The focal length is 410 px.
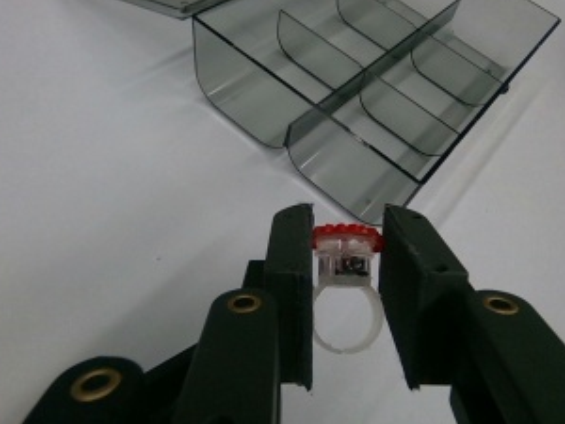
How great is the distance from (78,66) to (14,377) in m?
0.148

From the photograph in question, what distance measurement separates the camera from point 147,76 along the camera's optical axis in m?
0.217

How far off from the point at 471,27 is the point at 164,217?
24.1 centimetres

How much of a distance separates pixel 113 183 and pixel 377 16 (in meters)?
0.186

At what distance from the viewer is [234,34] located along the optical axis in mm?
208

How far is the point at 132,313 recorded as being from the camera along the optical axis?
0.156 m

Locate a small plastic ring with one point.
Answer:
[345, 270]

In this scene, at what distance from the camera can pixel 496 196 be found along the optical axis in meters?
0.215

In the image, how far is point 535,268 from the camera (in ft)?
0.642

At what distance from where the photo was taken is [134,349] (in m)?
0.150

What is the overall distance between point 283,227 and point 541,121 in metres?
0.241

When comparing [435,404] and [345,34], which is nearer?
[435,404]

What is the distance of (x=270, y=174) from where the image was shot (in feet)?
0.650

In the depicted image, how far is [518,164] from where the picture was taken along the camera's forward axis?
0.757 ft

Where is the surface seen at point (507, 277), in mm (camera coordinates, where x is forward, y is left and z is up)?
(190, -109, -32)

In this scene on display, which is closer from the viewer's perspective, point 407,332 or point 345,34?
point 407,332

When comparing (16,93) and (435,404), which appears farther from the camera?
(16,93)

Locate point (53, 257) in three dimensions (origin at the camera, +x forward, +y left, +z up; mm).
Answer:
(163, 88, -17)
